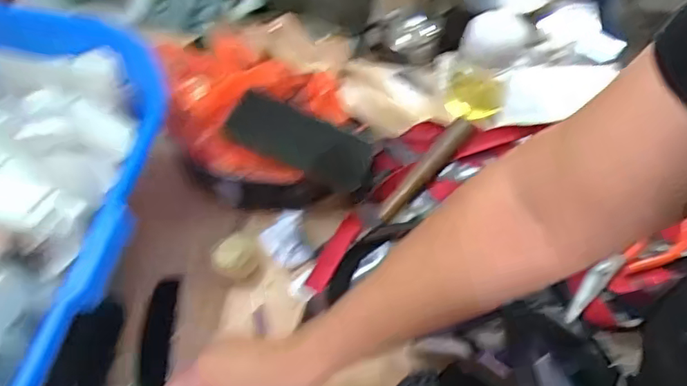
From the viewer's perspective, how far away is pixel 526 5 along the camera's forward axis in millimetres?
1114

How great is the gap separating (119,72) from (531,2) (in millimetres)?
885

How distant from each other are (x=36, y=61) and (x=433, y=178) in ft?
1.473

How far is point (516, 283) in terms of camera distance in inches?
14.36

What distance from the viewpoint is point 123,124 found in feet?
1.838

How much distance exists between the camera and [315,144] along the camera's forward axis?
1.933ft

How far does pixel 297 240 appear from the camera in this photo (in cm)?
59.5

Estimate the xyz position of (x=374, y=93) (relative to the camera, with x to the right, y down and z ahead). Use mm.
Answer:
(38, -121, 643)

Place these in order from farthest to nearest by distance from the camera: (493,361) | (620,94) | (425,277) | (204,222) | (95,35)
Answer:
1. (204,222)
2. (95,35)
3. (493,361)
4. (425,277)
5. (620,94)

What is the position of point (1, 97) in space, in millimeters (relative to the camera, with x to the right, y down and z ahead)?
(-370, -103, 570)

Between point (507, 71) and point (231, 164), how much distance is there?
1.094 ft

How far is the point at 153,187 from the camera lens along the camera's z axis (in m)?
0.593

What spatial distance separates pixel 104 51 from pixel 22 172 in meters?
0.195

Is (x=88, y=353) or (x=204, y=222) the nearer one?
(x=88, y=353)

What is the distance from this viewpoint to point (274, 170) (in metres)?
0.581

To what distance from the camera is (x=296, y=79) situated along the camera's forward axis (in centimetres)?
60.0

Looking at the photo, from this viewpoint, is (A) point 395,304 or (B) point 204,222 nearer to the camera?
(A) point 395,304

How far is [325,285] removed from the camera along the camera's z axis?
1.825ft

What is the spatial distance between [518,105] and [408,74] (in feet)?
0.512

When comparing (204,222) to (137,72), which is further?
(204,222)

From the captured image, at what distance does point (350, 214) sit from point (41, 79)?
1.205ft

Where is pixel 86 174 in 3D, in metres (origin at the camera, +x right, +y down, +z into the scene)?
(-0.241, -0.017, 0.495)

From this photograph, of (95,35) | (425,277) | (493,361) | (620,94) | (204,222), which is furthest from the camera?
(204,222)
